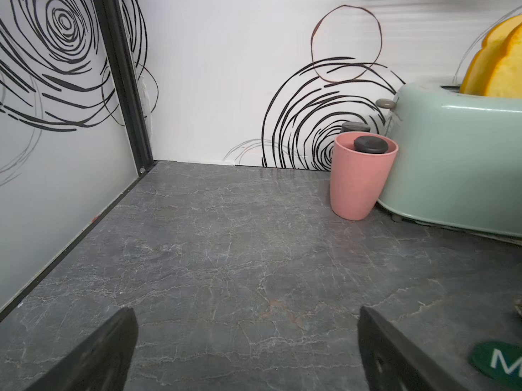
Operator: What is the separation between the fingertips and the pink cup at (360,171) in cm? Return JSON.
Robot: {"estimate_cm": 25.7}
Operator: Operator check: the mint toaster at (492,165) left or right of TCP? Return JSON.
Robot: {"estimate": "right"}
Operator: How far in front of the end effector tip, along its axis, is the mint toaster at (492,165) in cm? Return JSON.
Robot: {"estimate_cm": 18.6}
